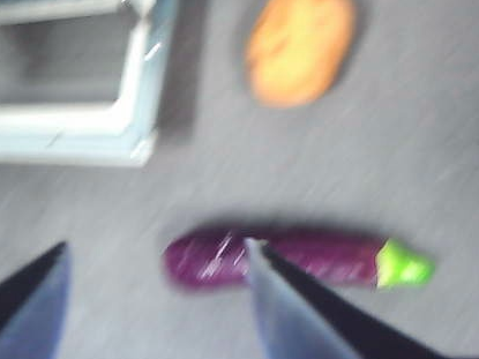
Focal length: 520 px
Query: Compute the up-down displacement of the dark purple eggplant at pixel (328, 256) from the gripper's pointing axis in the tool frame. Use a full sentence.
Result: To line the gripper up with the dark purple eggplant at pixel (328, 256) in its own frame, it must move 4.2 inches down.
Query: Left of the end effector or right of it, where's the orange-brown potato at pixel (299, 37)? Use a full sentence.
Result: Compared with the jaws, the orange-brown potato at pixel (299, 37) is off to the right.
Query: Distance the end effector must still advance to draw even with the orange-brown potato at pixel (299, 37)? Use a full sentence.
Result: Looking down the gripper's axis, the fingertips are behind the orange-brown potato at pixel (299, 37) by 9.2 inches.
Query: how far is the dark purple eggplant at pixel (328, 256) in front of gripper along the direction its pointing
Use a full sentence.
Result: Along where the gripper points, the separation between its tips and the dark purple eggplant at pixel (328, 256) is 6.5 inches.
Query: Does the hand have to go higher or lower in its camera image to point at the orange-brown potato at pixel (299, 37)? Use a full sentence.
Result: In image space, the end effector points at the orange-brown potato at pixel (299, 37) after moving up.
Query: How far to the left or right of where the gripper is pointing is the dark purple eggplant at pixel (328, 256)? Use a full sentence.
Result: Taken left-right from the claw, the dark purple eggplant at pixel (328, 256) is located 4.0 inches to the right.
